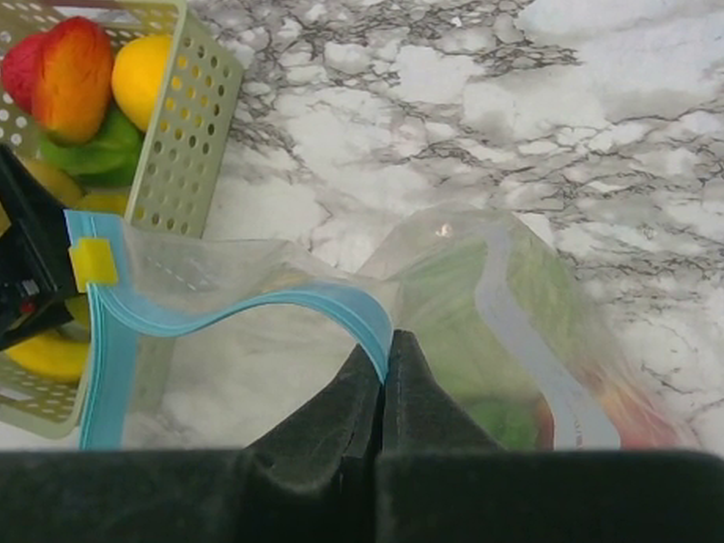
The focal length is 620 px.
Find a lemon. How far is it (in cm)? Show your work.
Pixel: (140, 63)
Opposite edges: (129, 118), (146, 36)
Size in pixels = sqrt((146 - 129)^2 + (118 - 36)^2) = 84 px
True size ≈ 5.9 cm
Depth = focal length * true size / size in pixels = 620 * 5.9 / 84 = 43.5 cm
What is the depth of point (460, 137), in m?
0.410
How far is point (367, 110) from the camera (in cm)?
43.5
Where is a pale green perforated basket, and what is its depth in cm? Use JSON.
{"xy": [186, 136], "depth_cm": 42.1}
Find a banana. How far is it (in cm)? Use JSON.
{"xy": [54, 356], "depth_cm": 44.3}
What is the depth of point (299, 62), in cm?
45.9
